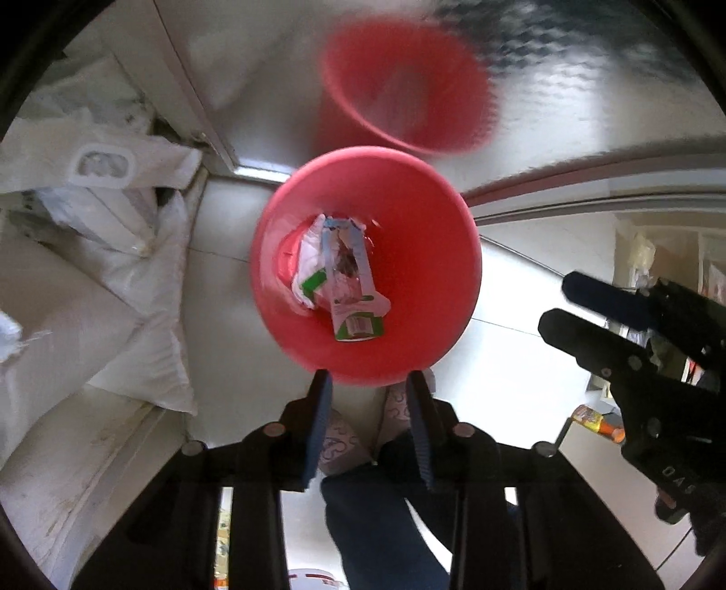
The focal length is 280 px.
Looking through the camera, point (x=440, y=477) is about sixty-three millimetres away.
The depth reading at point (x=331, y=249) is three hundred forty-six millimetres.
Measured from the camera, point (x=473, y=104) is one hundred twenty-five millimetres away.
